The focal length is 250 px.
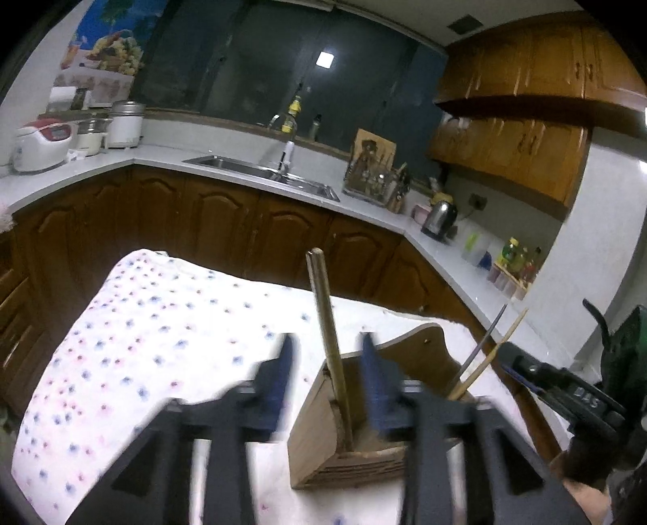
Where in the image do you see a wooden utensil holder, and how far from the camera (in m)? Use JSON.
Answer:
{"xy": [347, 440], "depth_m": 0.118}

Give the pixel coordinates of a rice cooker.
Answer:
(41, 145)

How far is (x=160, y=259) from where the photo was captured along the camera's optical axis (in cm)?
36.6

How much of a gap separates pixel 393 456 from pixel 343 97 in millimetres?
1862

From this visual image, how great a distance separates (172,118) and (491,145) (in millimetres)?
1947

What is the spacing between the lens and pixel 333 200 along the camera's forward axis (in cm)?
116.4

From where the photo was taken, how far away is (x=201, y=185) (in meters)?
0.956

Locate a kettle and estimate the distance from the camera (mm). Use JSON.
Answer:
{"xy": [440, 215], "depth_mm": 1213}

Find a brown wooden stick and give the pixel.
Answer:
(323,306)

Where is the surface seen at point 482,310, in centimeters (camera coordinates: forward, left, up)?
(61.0, -44.5, -9.7)

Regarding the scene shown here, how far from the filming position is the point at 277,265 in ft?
3.934

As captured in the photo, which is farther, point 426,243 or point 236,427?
point 426,243

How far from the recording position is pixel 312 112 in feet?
4.675

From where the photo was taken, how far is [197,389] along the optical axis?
0.218 meters

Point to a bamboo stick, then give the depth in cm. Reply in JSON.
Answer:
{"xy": [483, 365], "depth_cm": 17.8}

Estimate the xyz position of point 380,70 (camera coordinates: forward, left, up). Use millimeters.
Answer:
(1309, -384, 1494)

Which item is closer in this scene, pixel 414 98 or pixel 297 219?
pixel 297 219

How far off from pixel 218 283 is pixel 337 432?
1.082 ft

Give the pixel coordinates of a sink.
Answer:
(263,173)

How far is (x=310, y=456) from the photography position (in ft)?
0.460

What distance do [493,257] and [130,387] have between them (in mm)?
1550

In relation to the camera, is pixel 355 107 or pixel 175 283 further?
pixel 355 107

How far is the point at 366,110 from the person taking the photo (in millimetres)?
1455
